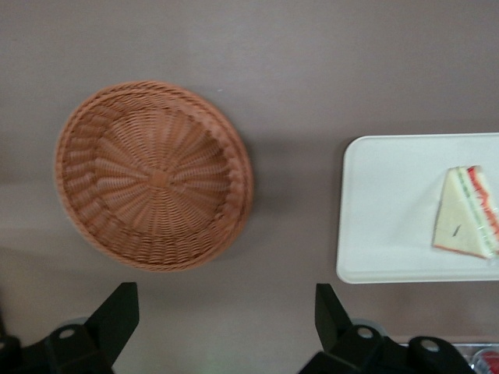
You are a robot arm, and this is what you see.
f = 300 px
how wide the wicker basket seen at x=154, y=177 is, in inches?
11.4 inches
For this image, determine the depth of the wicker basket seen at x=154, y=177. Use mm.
488 millimeters
